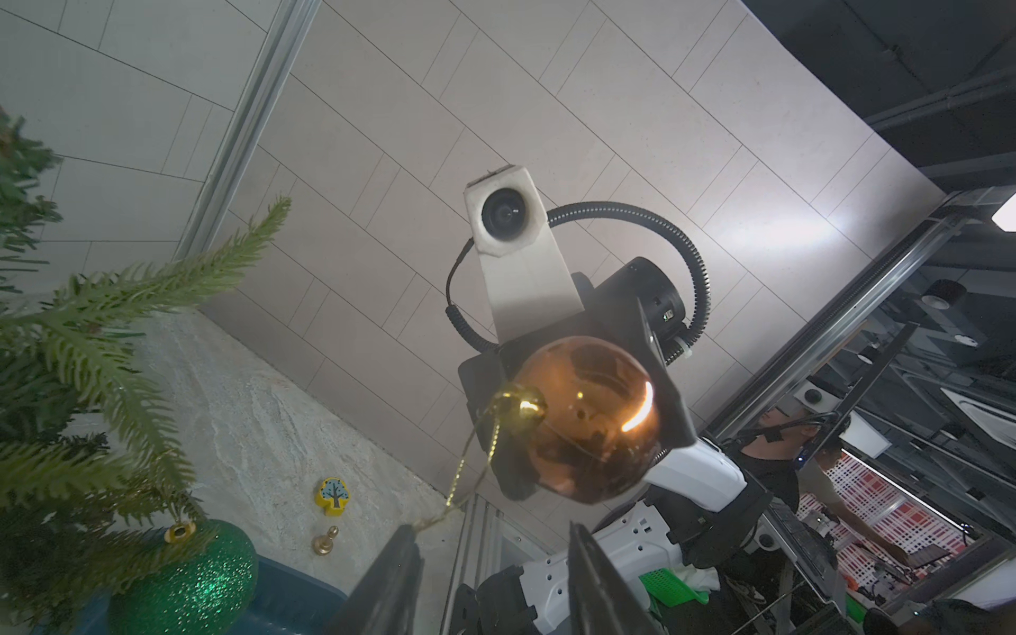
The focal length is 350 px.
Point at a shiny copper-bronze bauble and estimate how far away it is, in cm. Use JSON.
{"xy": [594, 442], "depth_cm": 9.8}
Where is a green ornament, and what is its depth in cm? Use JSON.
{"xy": [199, 593], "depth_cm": 16.2}
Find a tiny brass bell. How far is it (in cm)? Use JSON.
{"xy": [323, 543], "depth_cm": 47.8}
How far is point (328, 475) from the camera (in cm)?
57.1
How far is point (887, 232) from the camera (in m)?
0.610
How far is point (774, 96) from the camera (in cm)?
57.4
